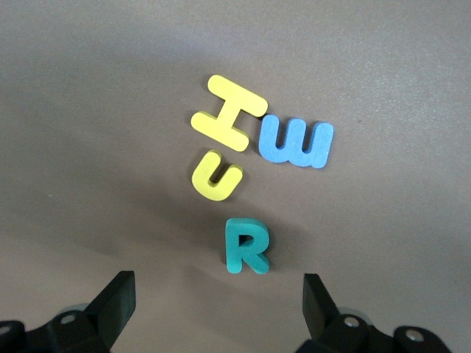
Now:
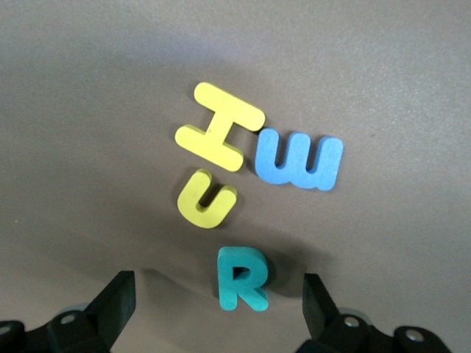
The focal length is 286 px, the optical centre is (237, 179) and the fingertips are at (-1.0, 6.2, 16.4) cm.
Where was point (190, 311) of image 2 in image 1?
[200, 274]
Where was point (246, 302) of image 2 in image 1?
[250, 266]
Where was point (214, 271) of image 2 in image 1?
[222, 238]
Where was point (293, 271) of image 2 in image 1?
[289, 239]
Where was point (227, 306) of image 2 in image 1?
[233, 269]
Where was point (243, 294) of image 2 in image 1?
[247, 259]
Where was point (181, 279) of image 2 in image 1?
[193, 245]
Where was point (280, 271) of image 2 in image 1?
[278, 239]
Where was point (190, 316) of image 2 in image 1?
[200, 279]
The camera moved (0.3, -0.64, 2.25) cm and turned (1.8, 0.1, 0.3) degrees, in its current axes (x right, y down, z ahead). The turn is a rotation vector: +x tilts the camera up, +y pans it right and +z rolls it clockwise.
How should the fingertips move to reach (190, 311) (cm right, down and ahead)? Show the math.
Same point in image 1: (200, 274)
Lens distortion: small
Without the rotation = (200, 274) rotated by (-1.8, -0.1, -0.3) degrees = (200, 284)
Parallax in y = 284 - 311 = -27 px
Pixels from centre = 284 - 179 = 105 px
Depth = (focal length * move down - pixels from centre * move ahead) / parallax = (286 * (-0.64) - 105 * 2.25) / (-27) = (-183.04 - 236.25) / (-27) = -419.29 / (-27) = 15.5 cm
Right of the camera = (x - centre x) * depth / focal length = (190 - 237) * 15.5 / 286 = -2.5 cm
Down from the camera = (y - centre y) * depth / focal length = (311 - 179) * 15.5 / 286 = 7.2 cm
From the fingertips = (right, down, depth) - fingertips = (-2.5, 7.2, 15.5) - (-1.0, 6.2, 16.4) = (-1.5, 1.0, -0.9) cm
Would closing now pinch that exact spot? yes
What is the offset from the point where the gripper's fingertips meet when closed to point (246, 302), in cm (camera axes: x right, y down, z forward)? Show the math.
Same point in image 1: (250, 266)
Lens distortion: small
Without the rotation = (250, 266) rotated by (-1.8, -0.1, -0.3) degrees = (250, 276)
Parallax in y = 276 - 302 = -26 px
Pixels from centre = 276 - 179 = 97 px
Depth = (focal length * move down - pixels from centre * move ahead) / parallax = (286 * (-0.64) - 97 * 2.25) / (-26) = (-183.04 - 218.25) / (-26) = -401.29 / (-26) = 15.4 cm
Right of the camera = (x - centre x) * depth / focal length = (246 - 237) * 15.4 / 286 = 0.5 cm
Down from the camera = (y - centre y) * depth / focal length = (302 - 179) * 15.4 / 286 = 6.6 cm
From the fingertips = (right, down, depth) - fingertips = (0.5, 6.6, 15.4) - (-1.0, 6.2, 16.4) = (1.5, 0.4, -1.0) cm
Would closing now pinch that exact spot? yes
